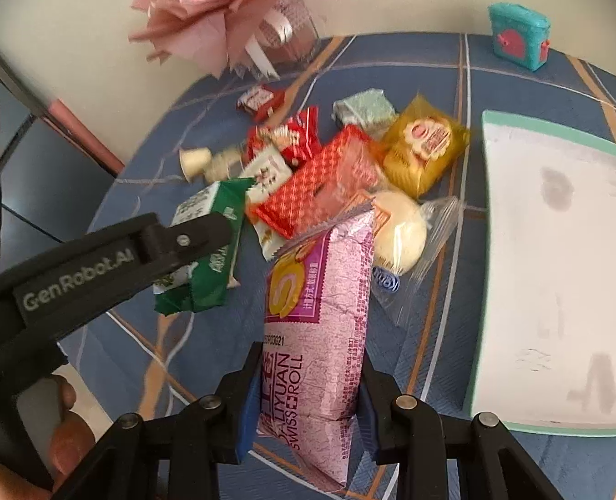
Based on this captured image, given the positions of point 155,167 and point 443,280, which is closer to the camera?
point 443,280

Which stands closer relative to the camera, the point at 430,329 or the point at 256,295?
the point at 430,329

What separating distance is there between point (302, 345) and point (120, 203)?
518 millimetres

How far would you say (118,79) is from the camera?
634 millimetres

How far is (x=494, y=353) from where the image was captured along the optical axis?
133 mm

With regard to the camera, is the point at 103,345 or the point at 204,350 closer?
the point at 204,350

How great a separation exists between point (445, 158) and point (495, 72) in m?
0.208

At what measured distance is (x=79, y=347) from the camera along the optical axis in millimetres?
312

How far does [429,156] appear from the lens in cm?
17.9

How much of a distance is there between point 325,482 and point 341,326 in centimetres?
5.8

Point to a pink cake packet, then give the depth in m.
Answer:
[318, 342], 0.081 m

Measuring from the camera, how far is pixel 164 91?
0.707 metres

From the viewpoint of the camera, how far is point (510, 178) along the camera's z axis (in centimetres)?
17.5

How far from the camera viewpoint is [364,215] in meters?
0.095

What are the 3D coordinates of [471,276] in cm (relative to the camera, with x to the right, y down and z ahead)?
(10.7, 1.5, 16.2)

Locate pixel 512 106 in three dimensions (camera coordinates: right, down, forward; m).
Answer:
(0.211, -0.156, 0.204)

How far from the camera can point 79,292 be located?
5.3 cm

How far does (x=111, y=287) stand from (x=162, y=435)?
0.045m
